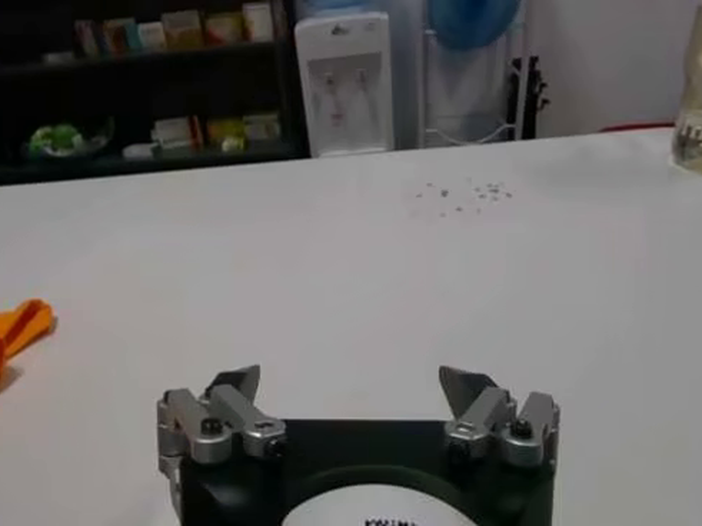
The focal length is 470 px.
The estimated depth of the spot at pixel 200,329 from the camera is 381 mm.
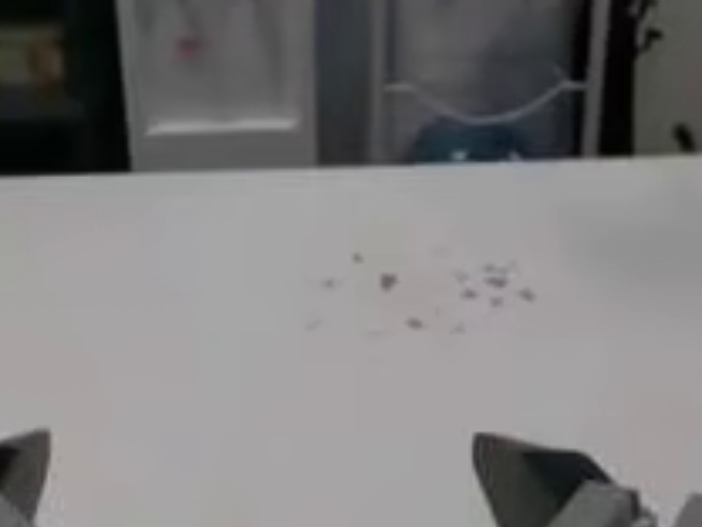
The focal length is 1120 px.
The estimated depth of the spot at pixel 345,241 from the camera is 630 mm.
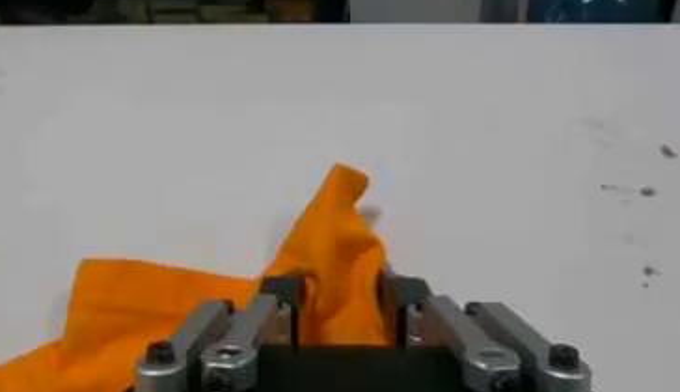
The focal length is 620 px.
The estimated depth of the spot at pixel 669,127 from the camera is 296 mm.
